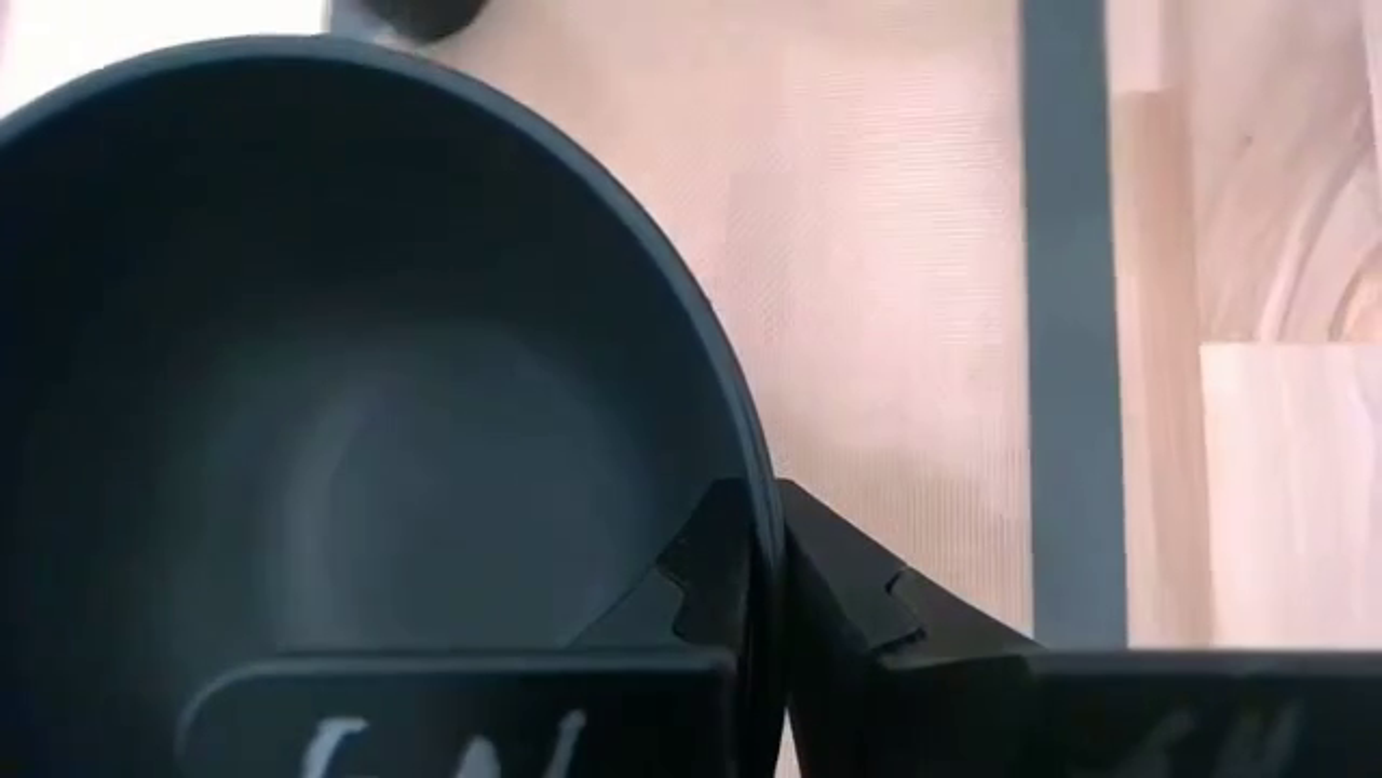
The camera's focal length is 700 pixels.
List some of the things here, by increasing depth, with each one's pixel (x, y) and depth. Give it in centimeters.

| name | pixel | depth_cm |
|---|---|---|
| black round object | [307, 344] | 14.3 |
| beige placemat | [841, 180] | 23.3 |

